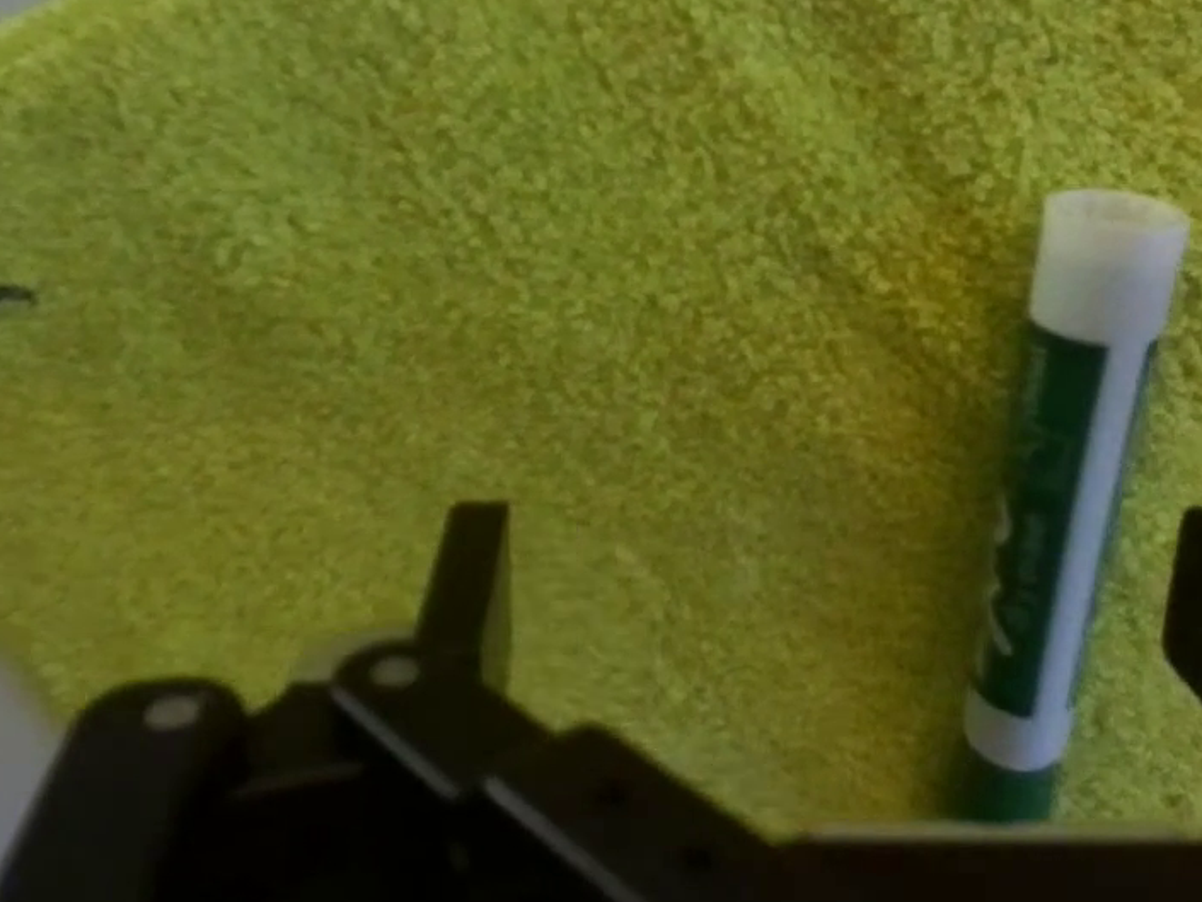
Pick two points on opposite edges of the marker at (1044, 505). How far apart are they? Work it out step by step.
Physical size ≈ 1.7 cm
Opposite edges: (1001, 498), (1119, 518)
Apparent size = sqrt((1119 - 1001)^2 + (518 - 498)^2) = 120 px
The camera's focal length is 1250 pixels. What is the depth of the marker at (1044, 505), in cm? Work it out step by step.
Depth = focal length * physical size / apparent size = 1250 * 1.7 / 120 = 17.7 cm
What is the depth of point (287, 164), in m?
0.19
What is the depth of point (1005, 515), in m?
0.19
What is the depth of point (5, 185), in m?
0.20
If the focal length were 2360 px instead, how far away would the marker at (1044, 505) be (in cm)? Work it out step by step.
Depth = focal length * physical size / apparent size = 2360 * 1.7 / 120 = 33.4 cm
